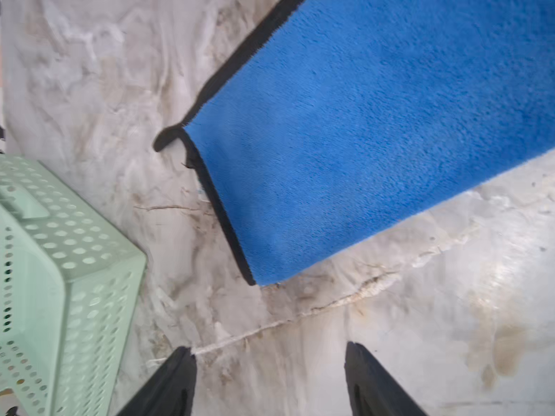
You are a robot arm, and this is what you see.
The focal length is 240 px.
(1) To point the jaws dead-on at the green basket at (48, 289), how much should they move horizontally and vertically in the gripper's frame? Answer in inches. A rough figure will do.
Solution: left 13, down 6
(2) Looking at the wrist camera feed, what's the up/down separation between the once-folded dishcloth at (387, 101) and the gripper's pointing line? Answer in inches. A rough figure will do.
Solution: up 3
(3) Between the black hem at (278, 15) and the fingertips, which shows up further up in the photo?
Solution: the black hem at (278, 15)
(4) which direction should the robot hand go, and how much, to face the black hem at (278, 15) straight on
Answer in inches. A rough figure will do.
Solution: right 0, up 5
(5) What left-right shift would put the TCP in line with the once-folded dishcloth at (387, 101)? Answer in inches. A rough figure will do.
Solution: right 3
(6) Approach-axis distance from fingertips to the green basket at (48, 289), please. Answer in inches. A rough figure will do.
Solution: 8
